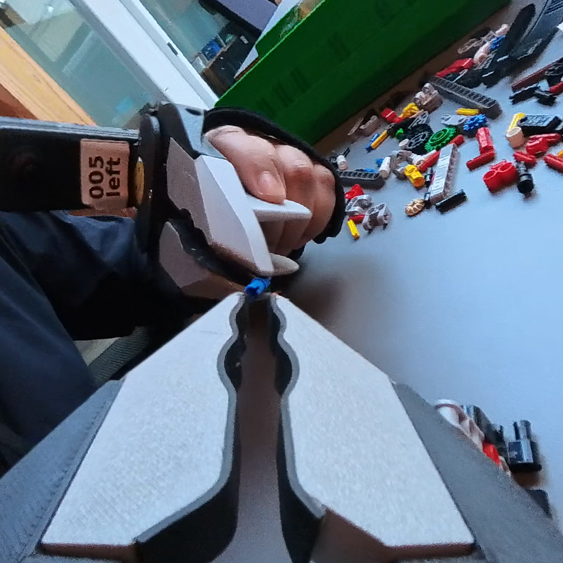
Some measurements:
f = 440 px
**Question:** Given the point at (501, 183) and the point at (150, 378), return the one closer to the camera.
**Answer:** The point at (150, 378).

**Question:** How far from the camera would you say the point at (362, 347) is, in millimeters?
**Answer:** 232mm.

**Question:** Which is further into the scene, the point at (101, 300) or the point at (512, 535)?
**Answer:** The point at (101, 300).

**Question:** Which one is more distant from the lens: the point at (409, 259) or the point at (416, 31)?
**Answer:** The point at (416, 31).

